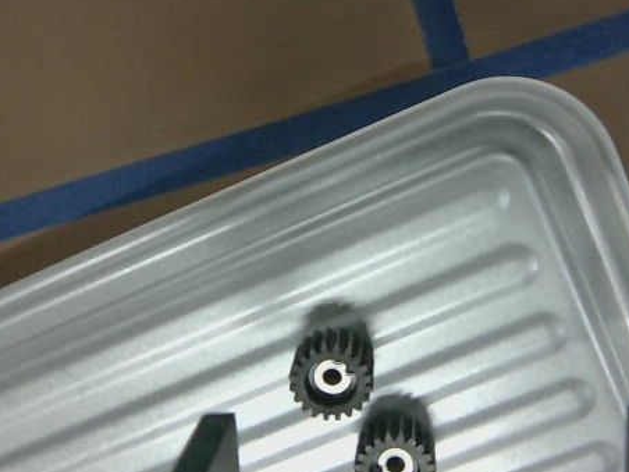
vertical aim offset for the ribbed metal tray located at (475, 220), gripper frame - Up: 4.9 centimetres.
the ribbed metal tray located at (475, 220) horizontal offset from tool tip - Right: 1.3 centimetres.
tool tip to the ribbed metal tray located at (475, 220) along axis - 1.4 centimetres.
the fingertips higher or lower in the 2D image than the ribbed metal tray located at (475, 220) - Lower.
